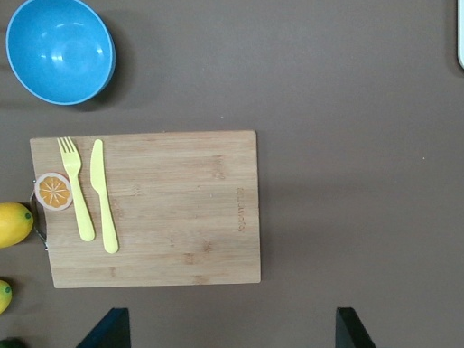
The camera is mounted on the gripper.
**Question:** need width of the orange slice seen at column 52, row 192
Reply in plain English.
**Answer:** The width of the orange slice seen at column 52, row 192 is 5.6 cm.

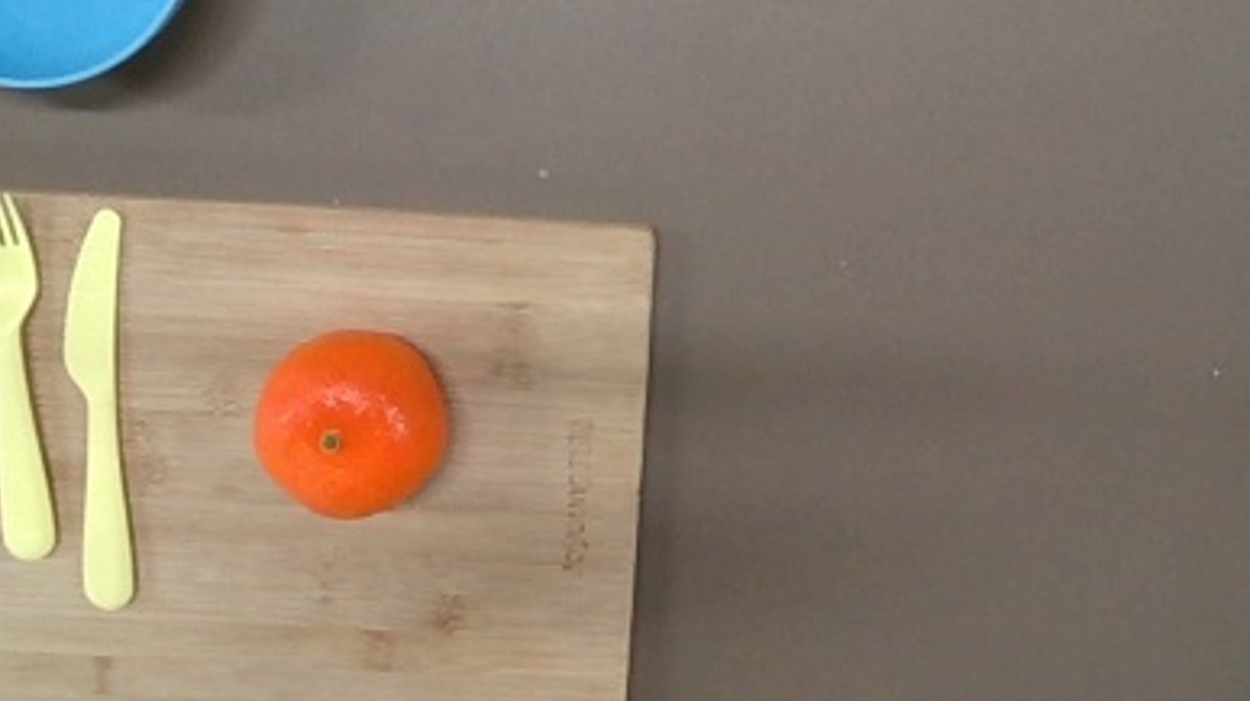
**Question:** need width of the orange seen at column 347, row 428
Reply in plain English.
**Answer:** The width of the orange seen at column 347, row 428 is 7.4 cm.

